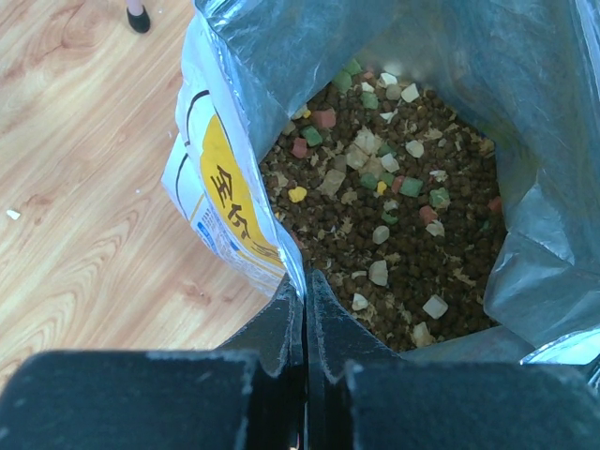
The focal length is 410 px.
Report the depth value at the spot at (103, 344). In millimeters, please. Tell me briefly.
399 millimeters from the camera.
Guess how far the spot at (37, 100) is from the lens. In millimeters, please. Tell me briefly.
Roughly 406 millimeters.
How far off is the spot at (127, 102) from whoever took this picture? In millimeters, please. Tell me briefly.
It's roughly 406 millimeters from the lens.
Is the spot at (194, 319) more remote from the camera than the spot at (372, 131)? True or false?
true
